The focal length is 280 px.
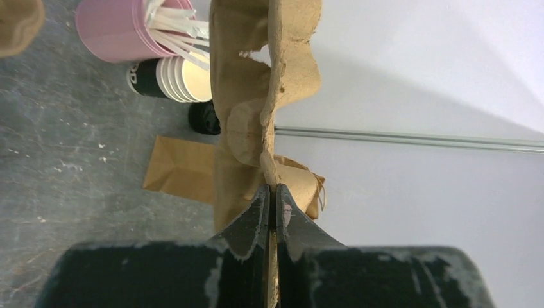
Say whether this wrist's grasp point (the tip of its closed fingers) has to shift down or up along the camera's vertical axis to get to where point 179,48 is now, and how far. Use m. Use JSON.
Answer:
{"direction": "up", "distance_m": 0.187}

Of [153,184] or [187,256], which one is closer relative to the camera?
[187,256]

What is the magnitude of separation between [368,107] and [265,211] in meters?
0.823

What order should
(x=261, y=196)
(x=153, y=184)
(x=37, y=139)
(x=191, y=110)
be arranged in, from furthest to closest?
(x=191, y=110), (x=153, y=184), (x=37, y=139), (x=261, y=196)

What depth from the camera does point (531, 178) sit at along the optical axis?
0.774 metres

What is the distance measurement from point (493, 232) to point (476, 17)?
1.894 ft

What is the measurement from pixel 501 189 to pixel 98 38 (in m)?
1.031

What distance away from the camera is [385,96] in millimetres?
787

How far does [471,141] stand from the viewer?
85.9cm

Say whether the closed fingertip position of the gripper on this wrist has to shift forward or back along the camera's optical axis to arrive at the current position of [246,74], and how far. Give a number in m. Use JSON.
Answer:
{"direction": "forward", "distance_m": 0.019}

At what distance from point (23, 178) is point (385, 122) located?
898 millimetres

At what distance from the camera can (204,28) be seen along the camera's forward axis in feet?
1.459

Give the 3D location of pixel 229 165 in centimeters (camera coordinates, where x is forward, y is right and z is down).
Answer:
(18.1, -3.1, 0.7)

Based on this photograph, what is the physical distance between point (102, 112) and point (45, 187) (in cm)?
14.8

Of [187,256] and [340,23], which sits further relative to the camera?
[340,23]

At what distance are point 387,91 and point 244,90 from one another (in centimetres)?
68.9

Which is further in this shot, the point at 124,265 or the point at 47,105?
the point at 47,105

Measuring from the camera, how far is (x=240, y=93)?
6.73 inches

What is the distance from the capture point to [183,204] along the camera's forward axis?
0.688 meters

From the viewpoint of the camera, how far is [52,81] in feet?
1.365

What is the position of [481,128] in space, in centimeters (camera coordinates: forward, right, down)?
(80.7, 60.3, -7.9)

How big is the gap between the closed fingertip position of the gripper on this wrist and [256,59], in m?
0.080

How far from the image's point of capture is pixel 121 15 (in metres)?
0.390

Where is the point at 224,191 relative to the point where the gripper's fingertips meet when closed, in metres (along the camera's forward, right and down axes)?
(0.035, -0.033, 0.006)

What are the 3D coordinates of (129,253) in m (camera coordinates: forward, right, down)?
(0.033, -0.017, 0.012)

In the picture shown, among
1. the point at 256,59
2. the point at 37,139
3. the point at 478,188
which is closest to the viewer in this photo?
the point at 256,59

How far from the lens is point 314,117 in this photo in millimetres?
999
